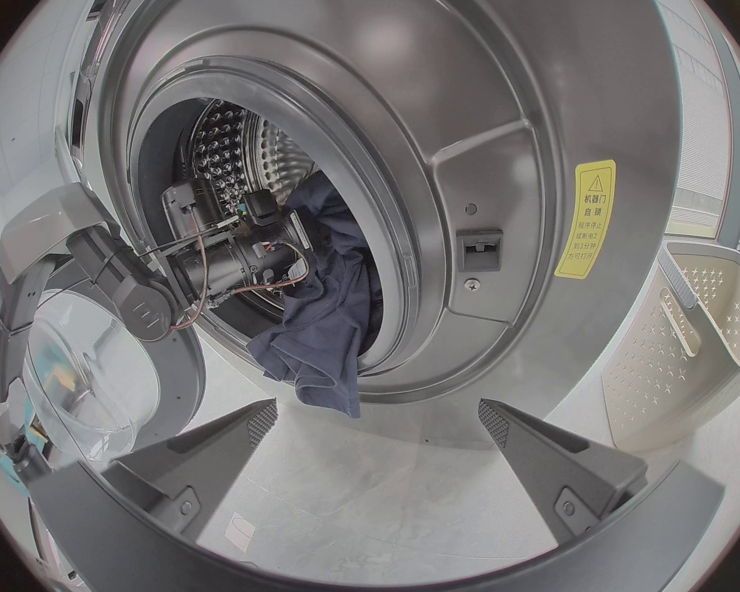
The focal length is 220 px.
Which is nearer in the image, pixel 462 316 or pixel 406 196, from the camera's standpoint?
pixel 406 196

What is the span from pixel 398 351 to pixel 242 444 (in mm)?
132

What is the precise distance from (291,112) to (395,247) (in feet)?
0.263

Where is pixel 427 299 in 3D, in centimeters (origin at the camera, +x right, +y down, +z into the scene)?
(3.5, 0.2, 12.9)

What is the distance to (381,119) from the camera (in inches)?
2.82

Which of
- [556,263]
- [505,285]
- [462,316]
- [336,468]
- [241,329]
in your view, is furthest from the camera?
[336,468]

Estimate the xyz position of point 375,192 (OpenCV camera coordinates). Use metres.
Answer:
(0.002, -0.047, 0.092)

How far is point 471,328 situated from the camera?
0.133m

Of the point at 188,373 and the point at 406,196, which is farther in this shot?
the point at 188,373

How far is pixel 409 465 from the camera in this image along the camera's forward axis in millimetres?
386

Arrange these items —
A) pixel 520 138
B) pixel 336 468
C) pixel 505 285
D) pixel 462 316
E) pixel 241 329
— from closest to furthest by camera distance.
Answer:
pixel 520 138 < pixel 505 285 < pixel 462 316 < pixel 241 329 < pixel 336 468

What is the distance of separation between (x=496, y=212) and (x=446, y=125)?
41mm

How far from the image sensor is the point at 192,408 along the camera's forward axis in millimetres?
313

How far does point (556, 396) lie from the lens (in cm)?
15.1

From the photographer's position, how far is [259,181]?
0.436 m

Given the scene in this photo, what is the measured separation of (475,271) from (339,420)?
19.35 inches

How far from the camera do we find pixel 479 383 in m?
0.167

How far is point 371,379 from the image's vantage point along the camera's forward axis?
242 mm

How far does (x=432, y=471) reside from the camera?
363mm

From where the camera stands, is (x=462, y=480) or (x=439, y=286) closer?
(x=439, y=286)

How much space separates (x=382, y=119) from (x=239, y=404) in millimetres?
840

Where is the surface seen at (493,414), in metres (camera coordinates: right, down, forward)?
(0.055, 0.053, 0.082)

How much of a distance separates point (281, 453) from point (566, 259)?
665mm
